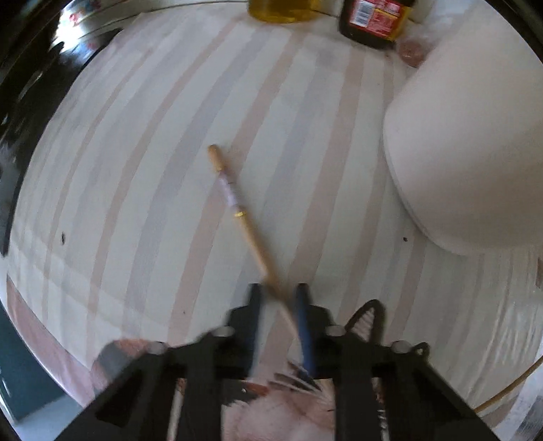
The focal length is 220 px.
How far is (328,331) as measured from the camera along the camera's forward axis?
2.92 inches

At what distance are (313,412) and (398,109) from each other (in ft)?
0.683

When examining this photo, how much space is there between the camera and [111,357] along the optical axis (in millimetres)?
97

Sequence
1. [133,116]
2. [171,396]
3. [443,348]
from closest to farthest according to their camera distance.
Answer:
[171,396] < [443,348] < [133,116]

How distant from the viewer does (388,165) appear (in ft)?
0.411

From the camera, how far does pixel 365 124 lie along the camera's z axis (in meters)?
0.131

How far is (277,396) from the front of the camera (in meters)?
0.099

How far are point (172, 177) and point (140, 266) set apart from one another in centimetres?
5.8

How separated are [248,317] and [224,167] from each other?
0.278 ft

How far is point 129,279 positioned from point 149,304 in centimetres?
2.0

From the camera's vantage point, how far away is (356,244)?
11.6 centimetres

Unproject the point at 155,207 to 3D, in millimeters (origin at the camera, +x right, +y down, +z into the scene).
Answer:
(-71, -9, 120)

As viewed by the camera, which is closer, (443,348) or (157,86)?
(443,348)

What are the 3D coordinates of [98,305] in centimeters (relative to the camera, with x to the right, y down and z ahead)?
(-12.1, 5.6, 10.7)

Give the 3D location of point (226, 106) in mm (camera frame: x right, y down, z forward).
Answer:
(-31, -79, 133)

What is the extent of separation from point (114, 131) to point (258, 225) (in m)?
0.144

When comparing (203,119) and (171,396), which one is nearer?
(171,396)

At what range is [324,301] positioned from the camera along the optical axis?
111 millimetres

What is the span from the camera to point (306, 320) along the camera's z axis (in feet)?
0.270

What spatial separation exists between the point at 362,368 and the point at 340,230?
77 mm

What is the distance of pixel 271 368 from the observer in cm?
10.3

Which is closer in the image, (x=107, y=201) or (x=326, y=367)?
(x=326, y=367)

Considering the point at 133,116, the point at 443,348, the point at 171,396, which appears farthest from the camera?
the point at 133,116
